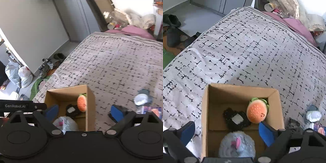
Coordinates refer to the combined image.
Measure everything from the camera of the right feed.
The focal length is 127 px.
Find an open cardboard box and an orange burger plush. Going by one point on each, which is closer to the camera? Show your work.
Open cardboard box: pixel (205, 109), depth ≈ 23.1 cm
Orange burger plush: pixel (256, 112), depth ≈ 29.3 cm
Compare the depths: 23.1 < 29.3
Closer: open cardboard box
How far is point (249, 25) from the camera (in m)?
0.486
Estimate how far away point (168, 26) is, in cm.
102.7
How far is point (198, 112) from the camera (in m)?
0.314
